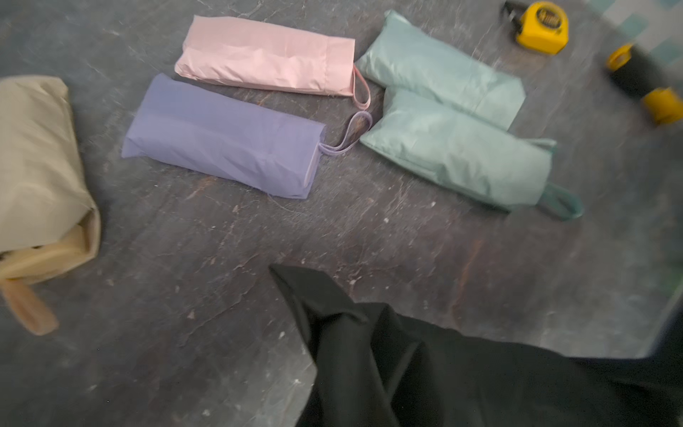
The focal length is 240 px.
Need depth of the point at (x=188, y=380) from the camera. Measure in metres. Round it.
0.18 m.
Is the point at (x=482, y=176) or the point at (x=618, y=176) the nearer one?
The point at (x=482, y=176).
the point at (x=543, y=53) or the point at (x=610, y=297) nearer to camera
The point at (x=610, y=297).
